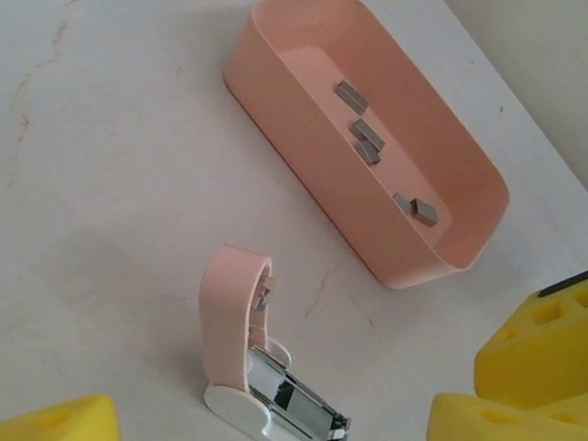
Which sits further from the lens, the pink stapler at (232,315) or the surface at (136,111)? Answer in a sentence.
As for the surface at (136,111) and the pink stapler at (232,315), the farther away is the surface at (136,111).
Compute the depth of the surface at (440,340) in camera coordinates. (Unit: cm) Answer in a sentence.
The surface at (440,340) is at a depth of 28 cm.
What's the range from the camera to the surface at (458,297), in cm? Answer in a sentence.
The surface at (458,297) lies at roughly 31 cm from the camera.
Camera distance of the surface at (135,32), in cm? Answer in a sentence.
The depth of the surface at (135,32) is 25 cm.
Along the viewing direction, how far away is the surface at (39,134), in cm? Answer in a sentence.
Seen from the camera, the surface at (39,134) lies at a depth of 19 cm.
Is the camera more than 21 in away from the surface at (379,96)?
No
